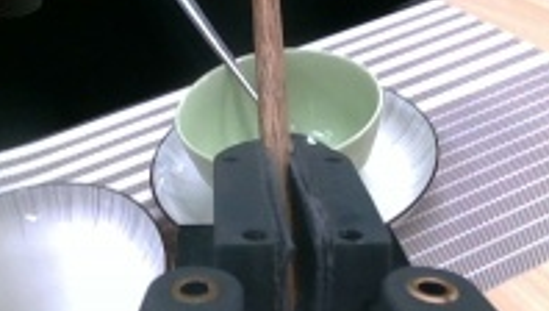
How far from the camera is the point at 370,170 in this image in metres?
0.404

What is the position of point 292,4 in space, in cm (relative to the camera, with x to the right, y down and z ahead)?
(4.3, -38.9, 155.9)

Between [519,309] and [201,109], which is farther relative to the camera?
[201,109]

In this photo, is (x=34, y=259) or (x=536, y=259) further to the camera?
(x=34, y=259)

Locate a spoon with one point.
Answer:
(278, 112)

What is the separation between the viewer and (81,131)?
49.7 centimetres

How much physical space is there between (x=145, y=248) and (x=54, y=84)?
3.568 feet

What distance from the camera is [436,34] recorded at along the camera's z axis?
0.547m

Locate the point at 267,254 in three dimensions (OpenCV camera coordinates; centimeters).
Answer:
(-0.1, 1.3, 7.9)

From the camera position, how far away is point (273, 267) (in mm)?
80

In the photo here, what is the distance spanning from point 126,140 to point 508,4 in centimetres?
36.9

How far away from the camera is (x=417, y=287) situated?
73 millimetres

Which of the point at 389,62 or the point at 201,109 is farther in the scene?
the point at 389,62

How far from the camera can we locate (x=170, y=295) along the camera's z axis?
0.069m

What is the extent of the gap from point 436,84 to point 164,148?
22.0 centimetres

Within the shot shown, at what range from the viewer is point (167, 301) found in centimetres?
6.8

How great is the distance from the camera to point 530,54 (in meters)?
0.500

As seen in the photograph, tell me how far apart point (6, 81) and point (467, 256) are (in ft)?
3.813
